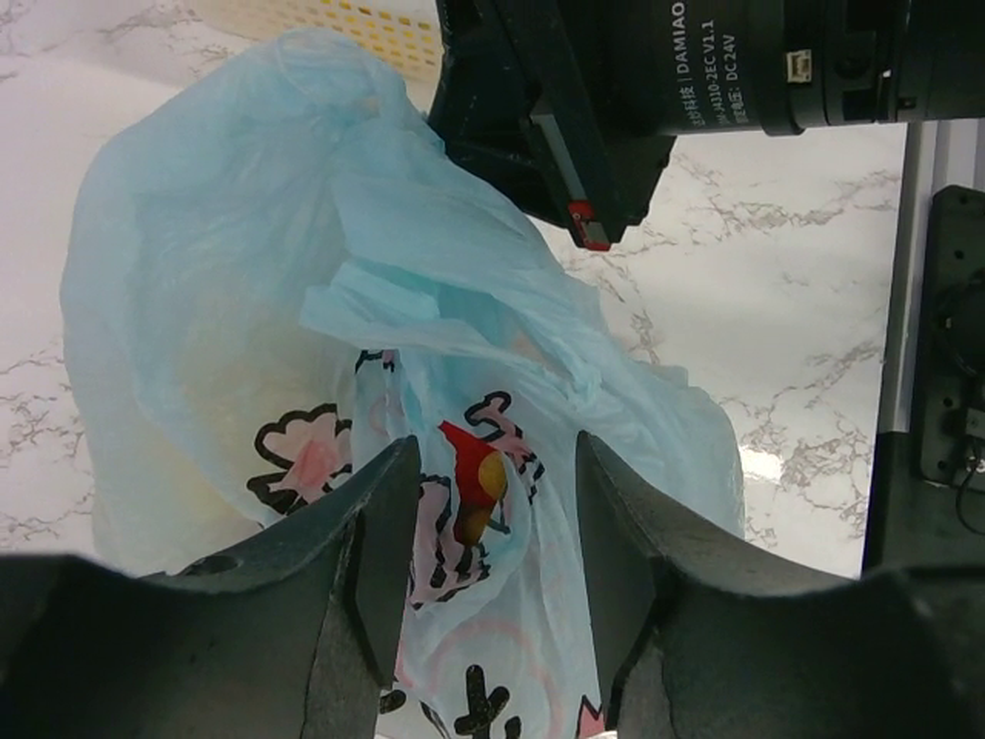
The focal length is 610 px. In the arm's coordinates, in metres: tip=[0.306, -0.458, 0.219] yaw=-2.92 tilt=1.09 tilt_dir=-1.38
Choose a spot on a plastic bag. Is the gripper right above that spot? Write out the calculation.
Plastic bag: at (282, 173)
Where the gripper would land: (492, 450)
Gap right in the image ≈ -0.056 m
Gap up in the image ≈ 0.073 m
Image right, in the arm's axes = (cos(yaw), sin(yaw)) = (cos(-2.92), sin(-2.92)) = (-0.976, -0.220)
Image up, in the arm's axes = (-sin(yaw), cos(yaw)) = (0.220, -0.976)
Move = gap right × image right + gap up × image up = -0.056 × (-0.976, -0.220) + 0.073 × (0.220, -0.976) = (0.071, -0.059) m
New position = tip + move = (0.306, -0.458) + (0.071, -0.059) = (0.377, -0.517) m
Distance to move = √(0.071² + (-0.059)²) = 0.092 m
Lined up (within 0.02 m)? 0.092 ≥ 0.02, so no
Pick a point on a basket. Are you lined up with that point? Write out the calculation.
Basket: at (394, 30)
Where the gripper would land: (492, 450)
Gap right in the image ≈ -0.046 m
Gap up in the image ≈ 0.231 m
Image right, in the arm's axes = (cos(yaw), sin(yaw)) = (cos(-2.92), sin(-2.92)) = (-0.976, -0.220)
Image up, in the arm's axes = (-sin(yaw), cos(yaw)) = (0.220, -0.976)
Move = gap right × image right + gap up × image up = -0.046 × (-0.976, -0.220) + 0.231 × (0.220, -0.976) = (0.096, -0.215) m
New position = tip + move = (0.306, -0.458) + (0.096, -0.215) = (0.402, -0.673) m
Distance to move = √(0.096² + (-0.215)²) = 0.235 m
Lined up (within 0.02 m)? 0.235 ≥ 0.02, so no
